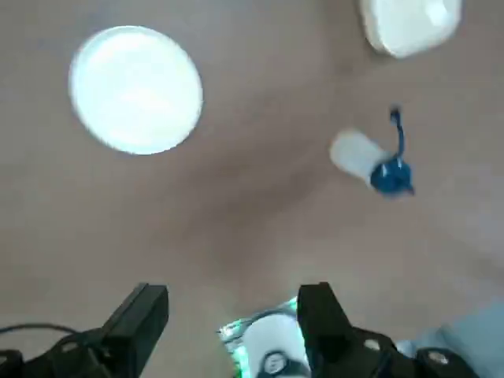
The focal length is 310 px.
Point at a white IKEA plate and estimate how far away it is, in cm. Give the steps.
Pixel: (135, 88)
Edge pixels: (136, 26), (136, 153)
Span in the image = 153 - 26 = 127 px
Real span ≈ 18.3 cm
Distance from the camera = focal length × real span / span in the image = 310 × 18.3 / 127 = 44.7 cm
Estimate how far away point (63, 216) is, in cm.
53.2
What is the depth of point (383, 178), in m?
0.411
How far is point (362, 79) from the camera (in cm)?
51.1
